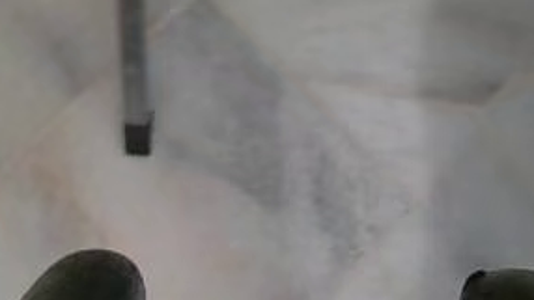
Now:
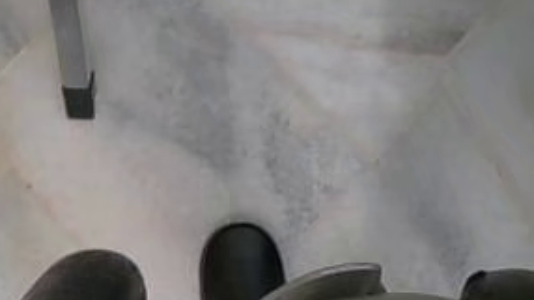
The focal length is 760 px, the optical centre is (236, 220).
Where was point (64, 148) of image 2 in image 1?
[121, 182]
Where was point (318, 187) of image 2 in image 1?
[363, 226]
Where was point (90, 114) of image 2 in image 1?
[147, 151]
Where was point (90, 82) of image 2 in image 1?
[149, 120]
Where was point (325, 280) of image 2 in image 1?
moved
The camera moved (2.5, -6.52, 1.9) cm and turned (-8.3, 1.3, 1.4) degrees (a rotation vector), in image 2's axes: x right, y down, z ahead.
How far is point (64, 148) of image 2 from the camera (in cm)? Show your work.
Match in image 1: (121, 182)
Lens distortion: small
Corrected for the turn = (121, 182) rotated by (8.3, -1.3, -1.4) degrees = (99, 73)
Parallax in y = 73 - 148 = -75 px
Pixels from centre = 73 - 220 = -147 px
Depth = (focal length · move down - pixels from centre · move ahead) / parallax = (760 · (-6.52) - (-147) · 1.9) / (-75) = (-4955.2 - (-279.3)) / (-75) = -4675.9 / (-75) = 62.3 cm
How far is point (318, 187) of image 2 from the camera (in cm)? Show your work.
Match in image 1: (363, 226)
Lens distortion: small
Corrected for the turn = (363, 226) rotated by (8.3, -1.3, -1.4) degrees = (345, 112)
Parallax in y = 112 - 187 = -75 px
Pixels from centre = 112 - 220 = -108 px
Depth = (focal length · move down - pixels from centre · move ahead) / parallax = (760 · (-6.52) - (-108) · 1.9) / (-75) = (-4955.2 - (-205.2)) / (-75) = -4750 / (-75) = 63.3 cm
